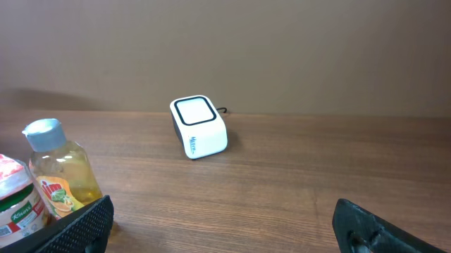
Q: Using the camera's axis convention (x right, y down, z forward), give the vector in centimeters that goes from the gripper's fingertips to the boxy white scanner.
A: -4.5, -3.4, 34.7
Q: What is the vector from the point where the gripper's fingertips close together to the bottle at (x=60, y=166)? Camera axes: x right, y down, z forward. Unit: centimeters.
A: -17.4, 0.8, 14.8
